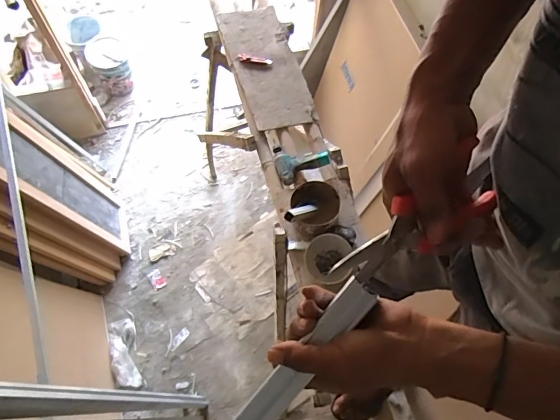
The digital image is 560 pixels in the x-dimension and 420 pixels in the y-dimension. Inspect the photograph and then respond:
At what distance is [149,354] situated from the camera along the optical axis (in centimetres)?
257.7

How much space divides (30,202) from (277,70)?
1358 millimetres

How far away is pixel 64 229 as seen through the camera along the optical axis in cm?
228.9

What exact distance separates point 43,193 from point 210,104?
3.285 ft

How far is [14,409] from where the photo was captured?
87.5 cm

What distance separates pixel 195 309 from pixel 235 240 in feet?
1.781

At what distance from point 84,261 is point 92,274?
161mm

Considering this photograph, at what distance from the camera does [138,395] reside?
147.9 centimetres

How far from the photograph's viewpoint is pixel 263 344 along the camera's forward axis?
8.739ft

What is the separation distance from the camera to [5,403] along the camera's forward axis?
2.764 feet

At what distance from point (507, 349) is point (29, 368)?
251.2cm

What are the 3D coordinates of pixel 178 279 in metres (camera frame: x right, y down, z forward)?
(-0.688, 0.472, 2.817)

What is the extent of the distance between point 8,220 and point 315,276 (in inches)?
58.80

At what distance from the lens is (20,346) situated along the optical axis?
85.14 inches

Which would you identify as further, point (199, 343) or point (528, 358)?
point (199, 343)

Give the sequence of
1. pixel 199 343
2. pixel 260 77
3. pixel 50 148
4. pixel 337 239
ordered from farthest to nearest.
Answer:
pixel 199 343, pixel 50 148, pixel 260 77, pixel 337 239

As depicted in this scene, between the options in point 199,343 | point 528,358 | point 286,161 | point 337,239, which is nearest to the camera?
point 528,358

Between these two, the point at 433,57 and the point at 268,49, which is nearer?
the point at 433,57

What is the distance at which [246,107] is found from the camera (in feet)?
5.675

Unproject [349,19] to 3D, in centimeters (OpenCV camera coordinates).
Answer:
(43.4, -119.9, 260.8)

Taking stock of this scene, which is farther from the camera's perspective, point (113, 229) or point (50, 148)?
point (113, 229)

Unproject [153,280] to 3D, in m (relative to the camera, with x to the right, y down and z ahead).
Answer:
(-0.852, 0.474, 2.802)

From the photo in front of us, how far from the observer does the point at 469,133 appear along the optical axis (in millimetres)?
360
